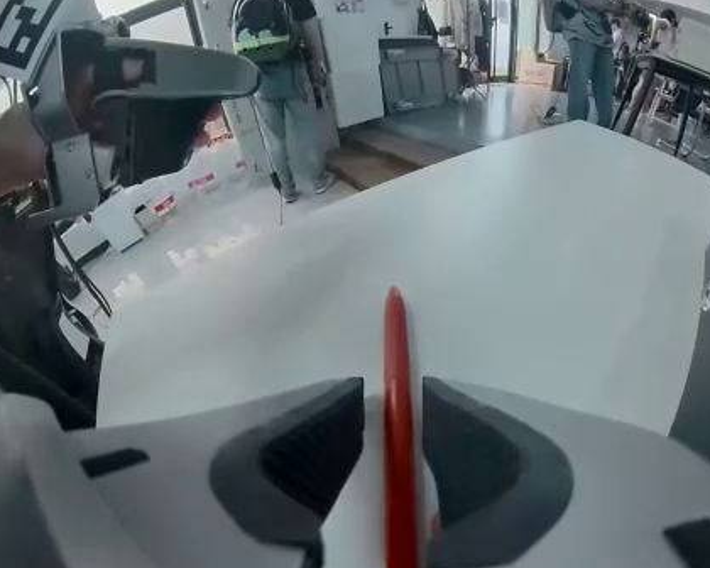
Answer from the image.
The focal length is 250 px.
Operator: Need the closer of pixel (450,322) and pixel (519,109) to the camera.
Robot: pixel (450,322)
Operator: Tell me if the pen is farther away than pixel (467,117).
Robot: no
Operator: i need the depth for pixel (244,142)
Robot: 1.875 m
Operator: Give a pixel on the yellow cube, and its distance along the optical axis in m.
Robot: no yellow cube in view
